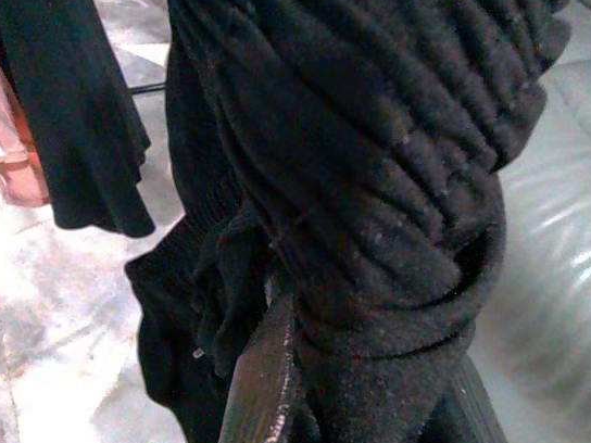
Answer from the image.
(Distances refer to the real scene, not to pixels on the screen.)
Question: Please estimate how far the point at (574, 313) lies from the point at (456, 147). Roughly is fine.
Answer: 422mm.

Question: How far from the camera would you say the point at (456, 147) is? Roughly is fine.
Answer: 58mm.

Question: In this image, is the point at (557, 294) over 800mm away from the camera?
Answer: No.

